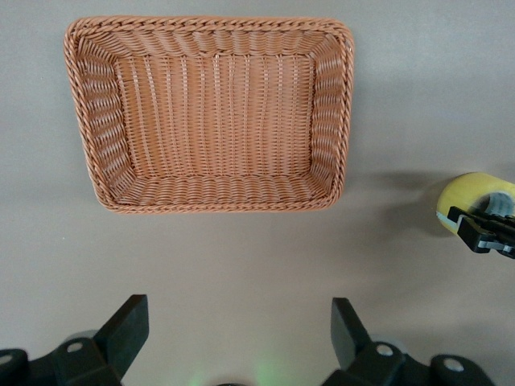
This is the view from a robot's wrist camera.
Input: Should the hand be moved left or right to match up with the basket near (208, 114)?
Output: left
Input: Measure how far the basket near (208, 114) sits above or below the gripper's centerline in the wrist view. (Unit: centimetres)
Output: up by 15.4 centimeters
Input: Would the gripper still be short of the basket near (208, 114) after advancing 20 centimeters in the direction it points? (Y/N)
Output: Y
